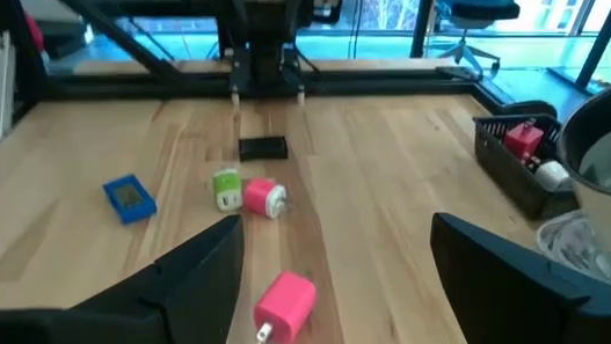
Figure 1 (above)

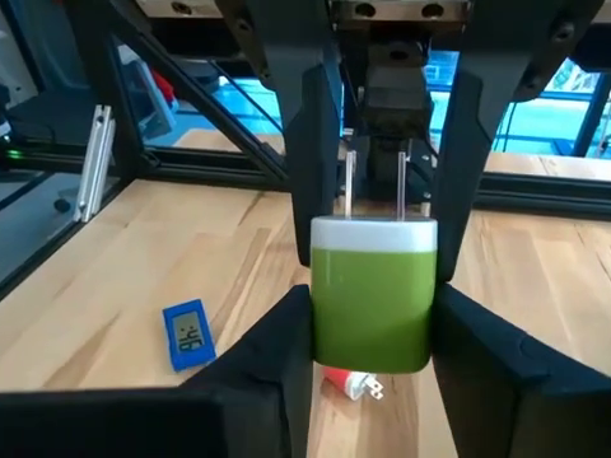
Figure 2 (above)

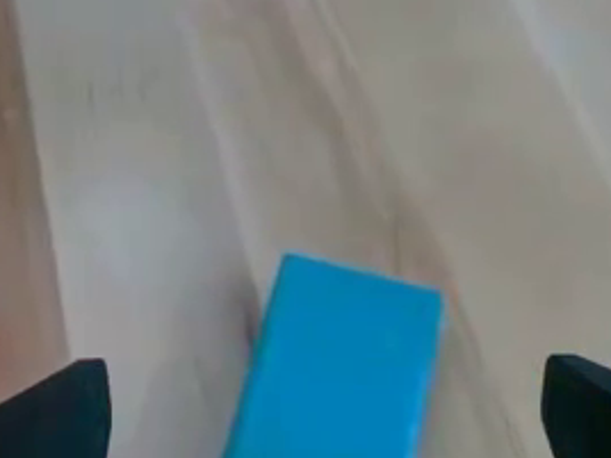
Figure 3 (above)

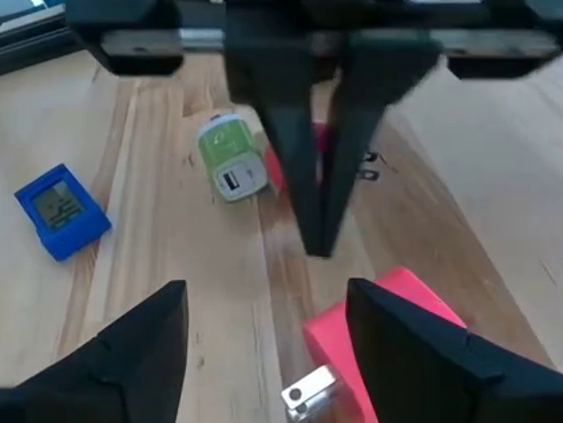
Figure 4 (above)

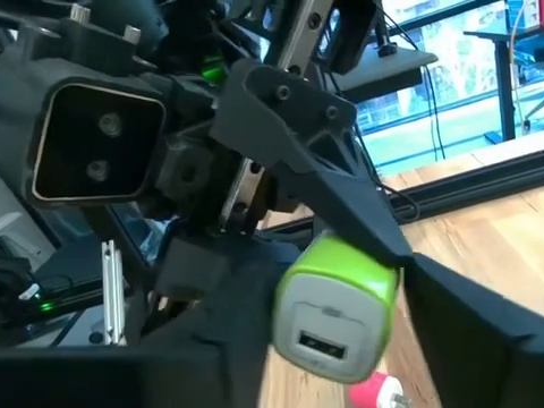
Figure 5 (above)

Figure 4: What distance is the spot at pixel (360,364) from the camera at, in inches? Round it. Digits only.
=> 4
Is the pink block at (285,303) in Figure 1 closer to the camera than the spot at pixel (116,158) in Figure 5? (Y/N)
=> N.
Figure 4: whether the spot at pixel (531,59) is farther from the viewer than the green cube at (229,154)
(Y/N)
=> N.
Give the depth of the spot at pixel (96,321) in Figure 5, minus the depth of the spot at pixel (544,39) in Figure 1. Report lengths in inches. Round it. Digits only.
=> -48
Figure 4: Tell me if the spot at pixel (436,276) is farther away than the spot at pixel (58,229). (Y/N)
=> N.
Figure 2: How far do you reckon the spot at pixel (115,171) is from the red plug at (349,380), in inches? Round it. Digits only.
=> 18
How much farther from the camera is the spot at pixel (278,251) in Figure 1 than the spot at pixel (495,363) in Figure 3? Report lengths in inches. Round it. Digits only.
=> 8
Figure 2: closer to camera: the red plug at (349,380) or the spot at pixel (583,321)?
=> red plug at (349,380)
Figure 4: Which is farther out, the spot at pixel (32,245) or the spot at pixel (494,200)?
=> spot at pixel (32,245)
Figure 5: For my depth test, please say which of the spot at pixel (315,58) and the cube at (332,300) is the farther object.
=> spot at pixel (315,58)
